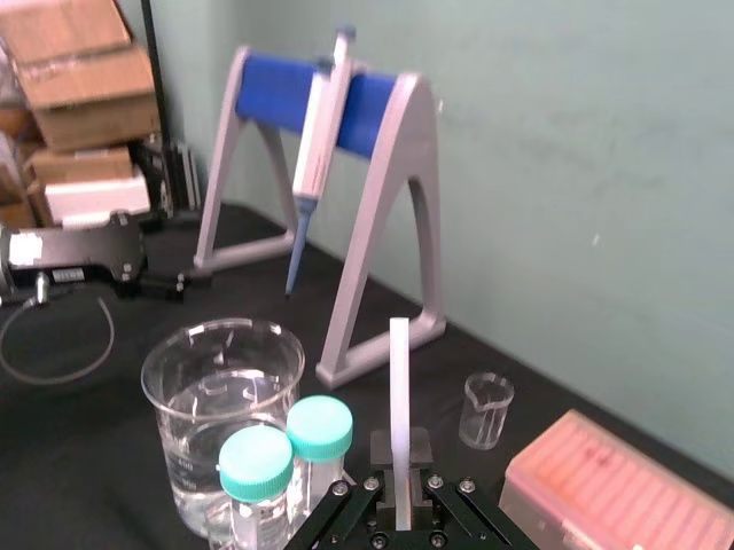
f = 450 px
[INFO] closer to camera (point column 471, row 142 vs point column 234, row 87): Point column 234, row 87.
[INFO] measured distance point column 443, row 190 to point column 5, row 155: 2110 mm.
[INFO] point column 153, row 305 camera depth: 535 mm.
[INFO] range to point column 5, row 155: 1965 mm.
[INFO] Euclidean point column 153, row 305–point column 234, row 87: 278 mm.
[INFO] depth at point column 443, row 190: 838 mm.
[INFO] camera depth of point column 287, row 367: 304 mm.
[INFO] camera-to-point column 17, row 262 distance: 348 mm.
